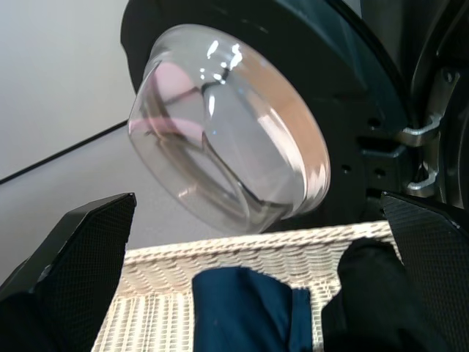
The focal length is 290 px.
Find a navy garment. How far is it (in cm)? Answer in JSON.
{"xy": [246, 311], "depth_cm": 28.2}
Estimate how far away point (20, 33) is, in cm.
145.4
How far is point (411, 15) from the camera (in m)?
0.211
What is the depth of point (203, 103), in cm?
31.8
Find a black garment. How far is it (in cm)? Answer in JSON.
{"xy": [377, 312], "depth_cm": 24.6}
